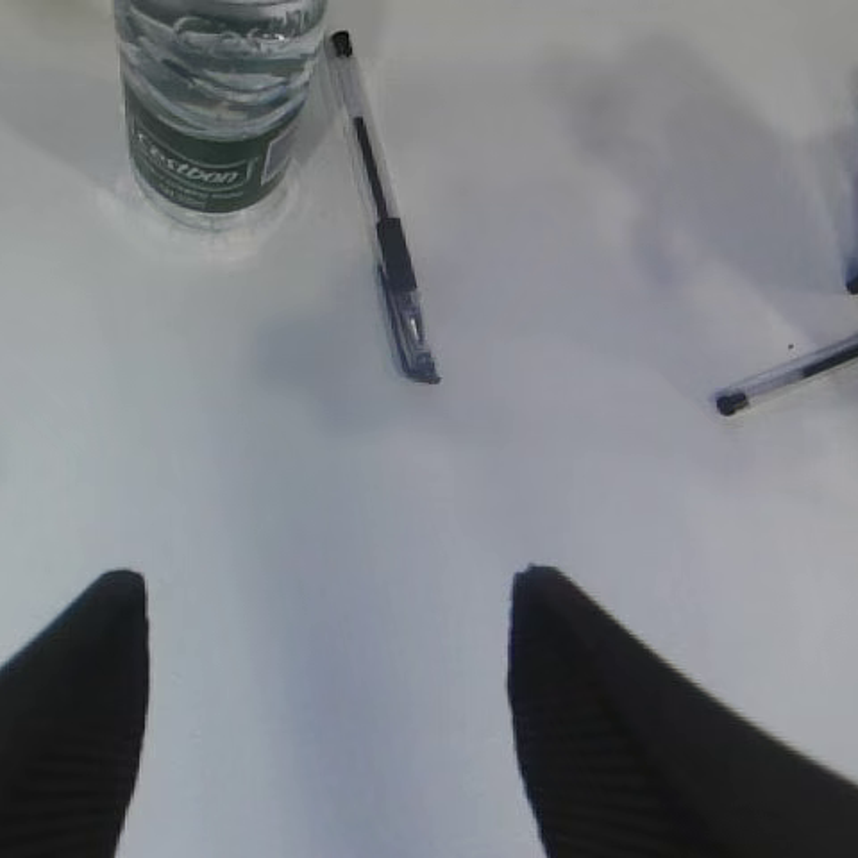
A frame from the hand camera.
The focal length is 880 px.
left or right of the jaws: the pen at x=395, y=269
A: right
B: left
A
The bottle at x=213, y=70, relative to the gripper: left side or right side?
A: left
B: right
A
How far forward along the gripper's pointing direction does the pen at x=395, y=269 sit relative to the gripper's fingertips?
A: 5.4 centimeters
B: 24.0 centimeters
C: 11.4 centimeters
B
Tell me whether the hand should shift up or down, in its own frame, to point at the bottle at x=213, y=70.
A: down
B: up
B
